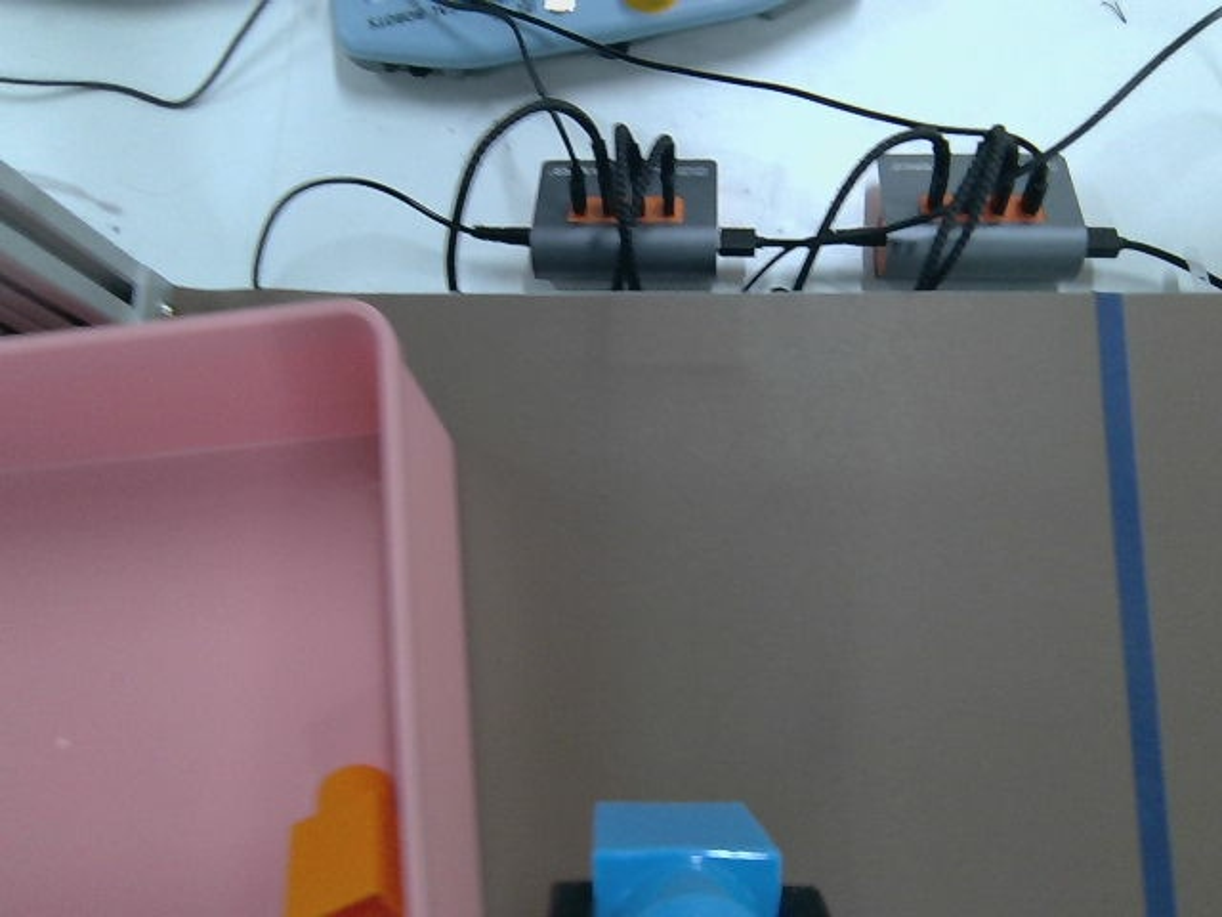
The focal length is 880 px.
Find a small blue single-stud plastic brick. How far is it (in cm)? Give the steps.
Position in the image: (669, 858)
Endpoints: (592, 859), (781, 859)
Size in pixels = 781 − 592 = 189 px
Actual size ≈ 3.2 cm
Distance = focal length × actual size / size in pixels = 880 × 3.2 / 189 = 14.9 cm
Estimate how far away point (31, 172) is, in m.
0.52
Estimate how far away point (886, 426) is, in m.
0.34
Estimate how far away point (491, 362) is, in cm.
35.6
